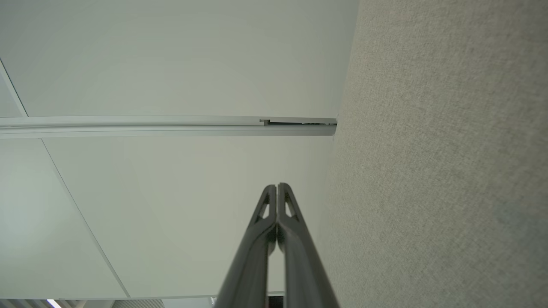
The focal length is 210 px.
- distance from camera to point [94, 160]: 0.70 meters.
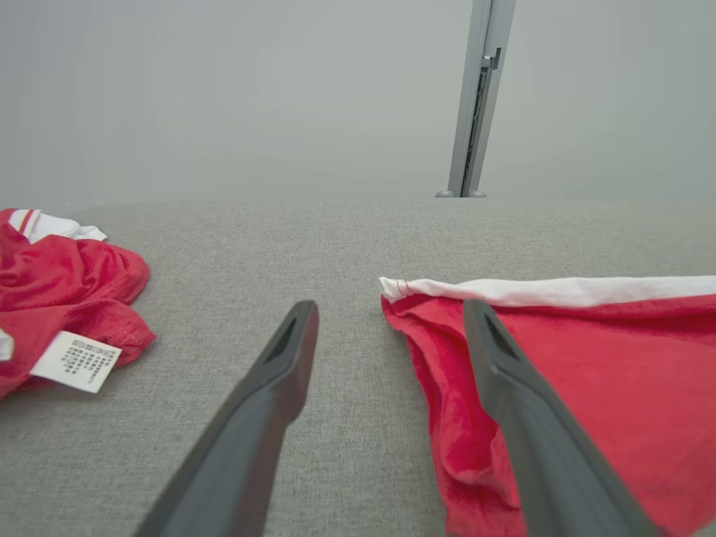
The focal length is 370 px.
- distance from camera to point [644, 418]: 0.15 meters.
